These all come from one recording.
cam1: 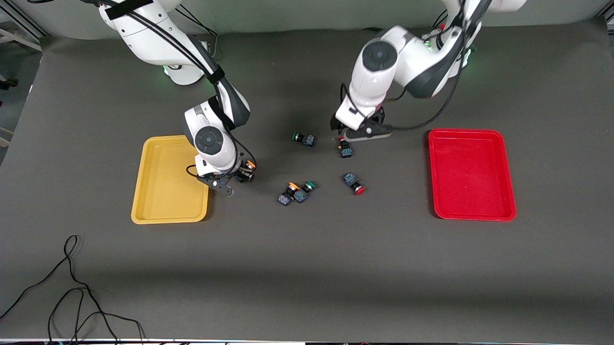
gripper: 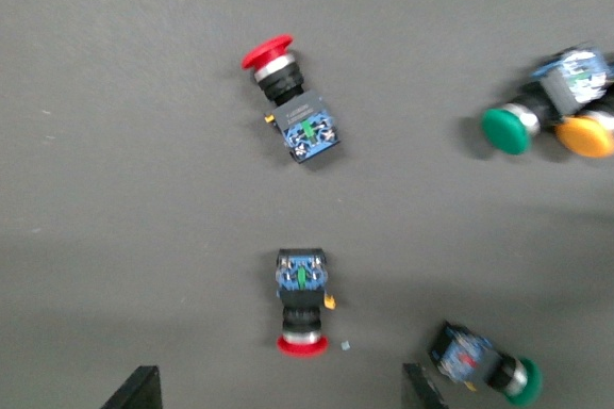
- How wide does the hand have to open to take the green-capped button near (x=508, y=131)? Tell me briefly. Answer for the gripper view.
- The green-capped button near (x=508, y=131): about 0.040 m.
